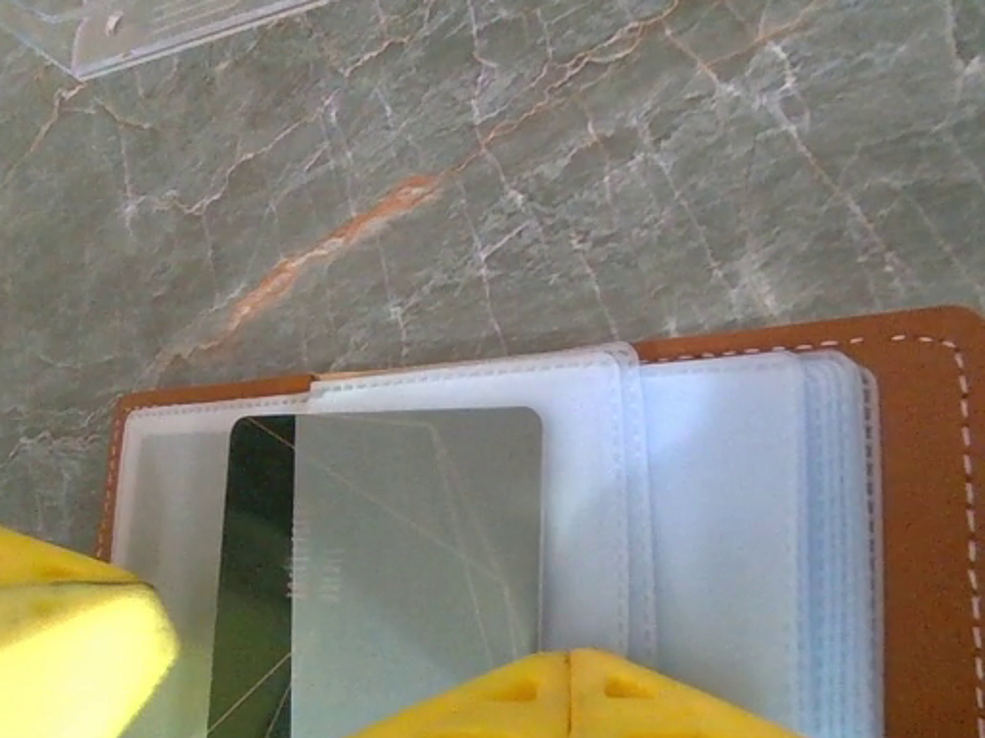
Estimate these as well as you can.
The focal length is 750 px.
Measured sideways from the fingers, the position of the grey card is 0.9 inches to the left.
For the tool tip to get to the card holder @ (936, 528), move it 1.5 inches to the right, 1.0 inches up and 0.1 inches back.
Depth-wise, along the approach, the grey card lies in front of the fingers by 0.6 inches.
